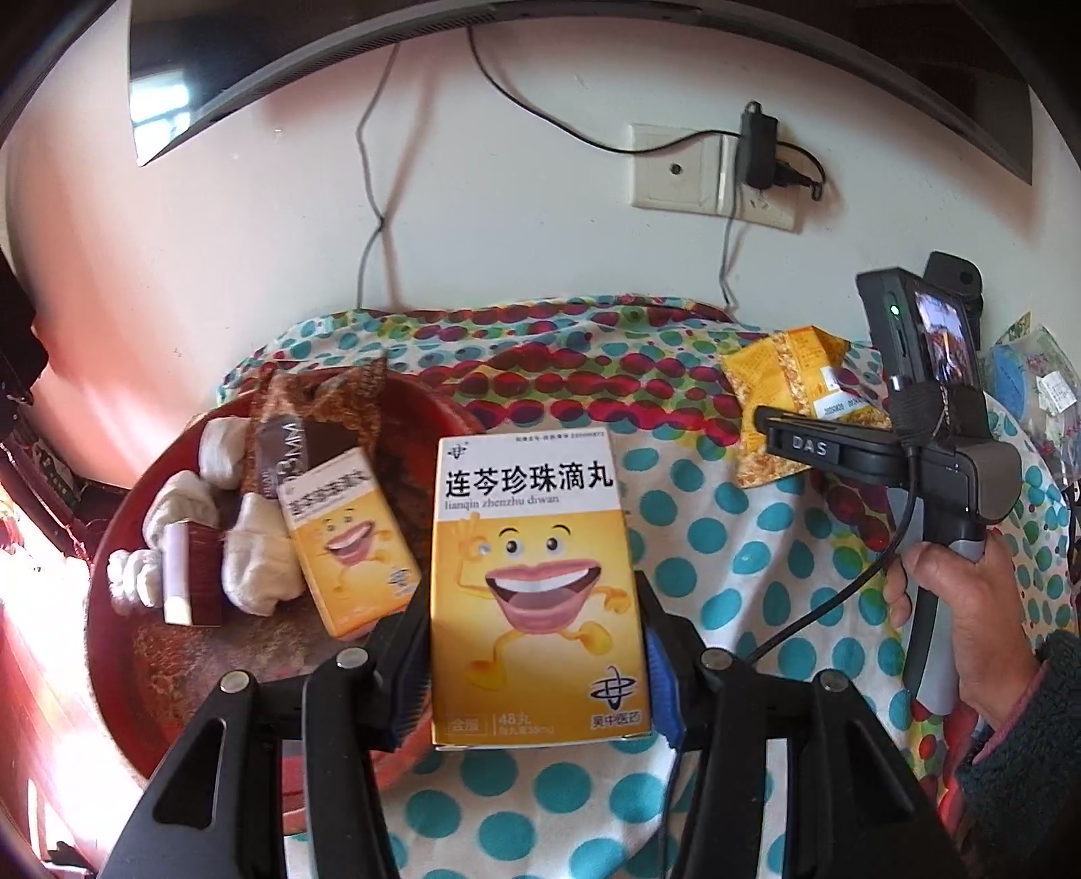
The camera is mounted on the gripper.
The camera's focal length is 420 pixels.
Input: Compared to the red bowl at <422, 407>, which way vertically is the yellow box at <538, 657> in the image, down or up?
Output: down
Input: If the gripper picked up the yellow box at <538, 657>, would it bring it closer to the camera or farther from the camera to place it at the red bowl at <422, 407>?
Output: farther
Input: Please say whether the yellow box at <538, 657> is narrow enough for gripper fingers that open to 4 inches. Yes or no?
Output: yes
